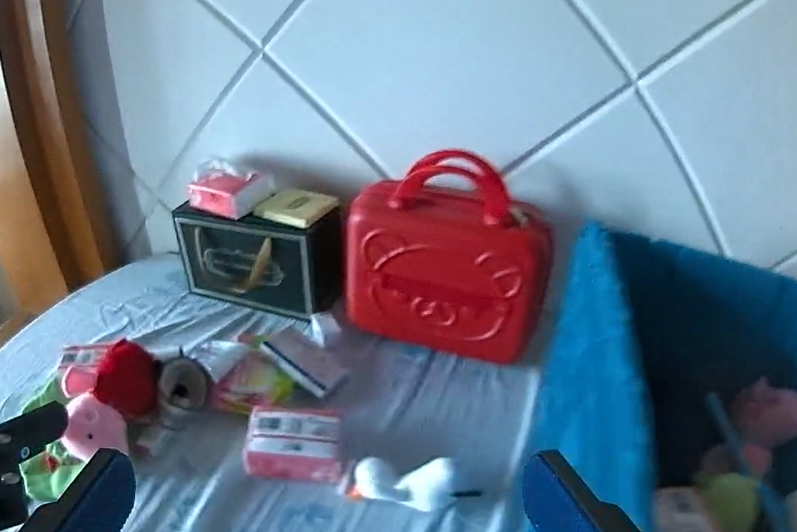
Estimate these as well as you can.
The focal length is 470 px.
### Is it the blue container at (663, 326) or the red carry case at (450, 270) that's closer to the camera?
[A] the blue container
[B] the red carry case
[A]

### is the white-and-red box at (289, 442) thinner than 51 millimeters across
[A] Yes
[B] No
[B]

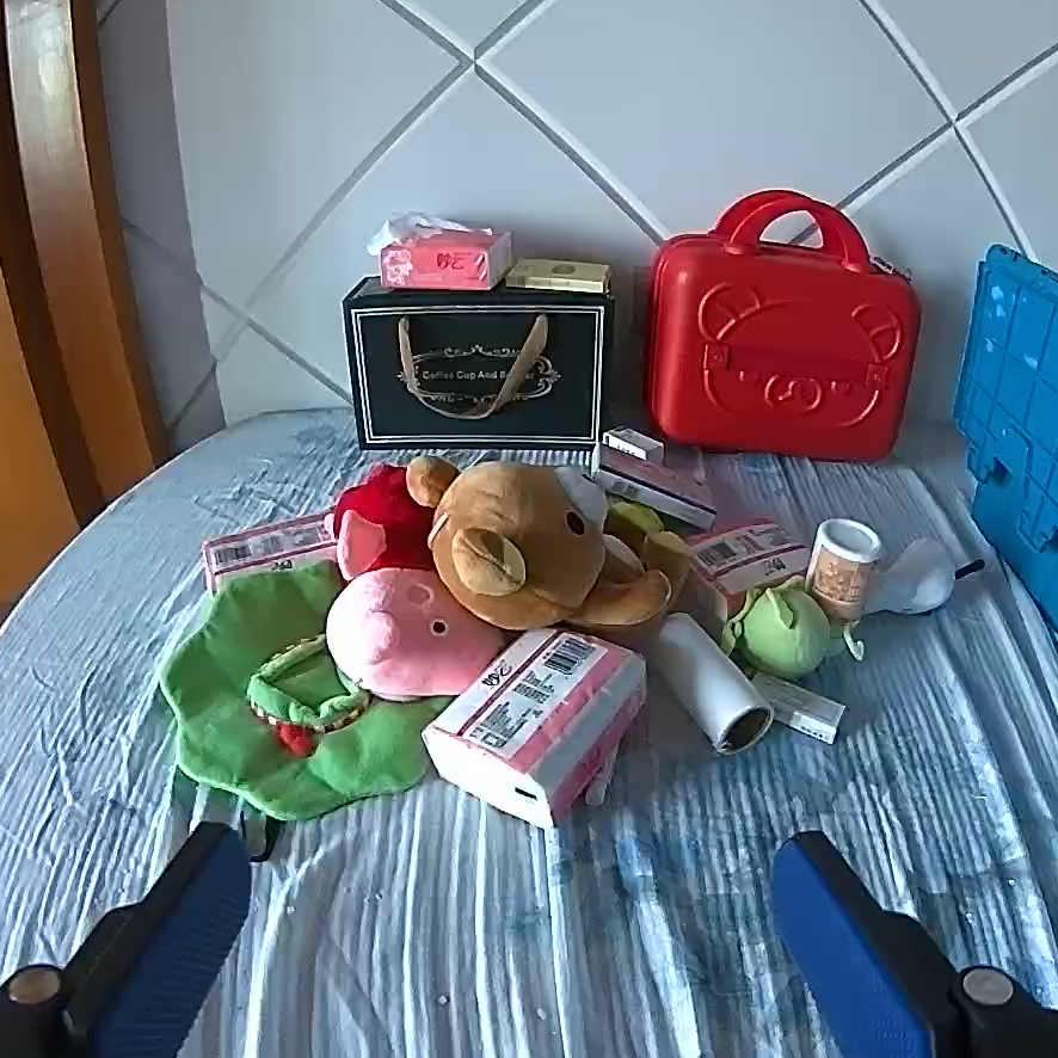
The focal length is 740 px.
### is the box at (555, 702) thinner than 300 millimeters across
[A] Yes
[B] No
[A]

